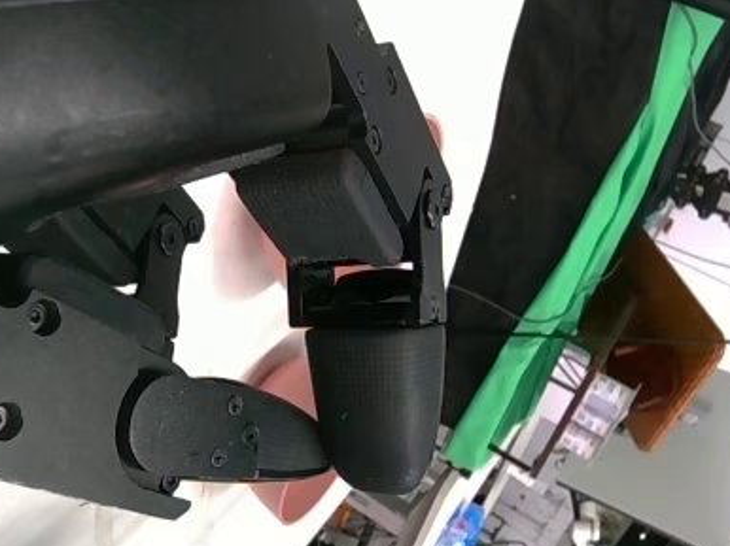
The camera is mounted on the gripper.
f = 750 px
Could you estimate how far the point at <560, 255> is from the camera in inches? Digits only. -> 37.8
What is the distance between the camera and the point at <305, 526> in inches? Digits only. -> 30.0
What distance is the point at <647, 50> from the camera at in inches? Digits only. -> 31.9
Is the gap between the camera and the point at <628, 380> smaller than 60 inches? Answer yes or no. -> Yes
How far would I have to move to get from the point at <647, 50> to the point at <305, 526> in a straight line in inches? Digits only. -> 24.3
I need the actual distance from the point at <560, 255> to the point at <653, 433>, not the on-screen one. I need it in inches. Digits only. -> 16.1
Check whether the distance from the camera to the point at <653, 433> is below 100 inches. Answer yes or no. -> Yes
